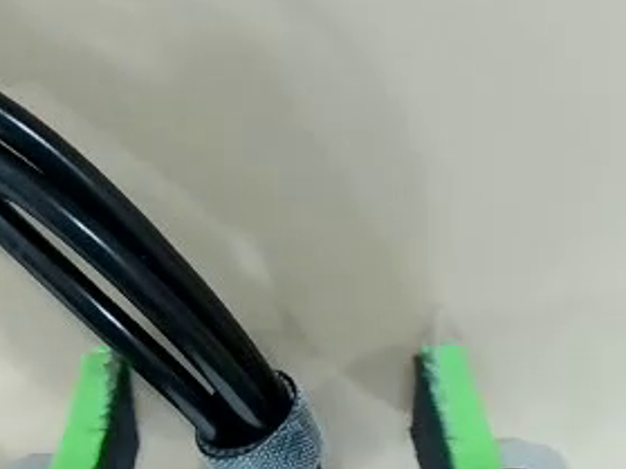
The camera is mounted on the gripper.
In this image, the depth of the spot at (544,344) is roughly 159 millimetres.
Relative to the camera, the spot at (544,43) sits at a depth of 139 millimetres.
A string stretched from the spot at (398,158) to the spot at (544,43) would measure 34 millimetres.
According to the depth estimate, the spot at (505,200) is 148 millimetres from the camera.
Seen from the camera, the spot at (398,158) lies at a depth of 145 millimetres.
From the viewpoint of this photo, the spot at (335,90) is 140 millimetres away.
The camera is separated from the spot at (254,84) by 139 millimetres.
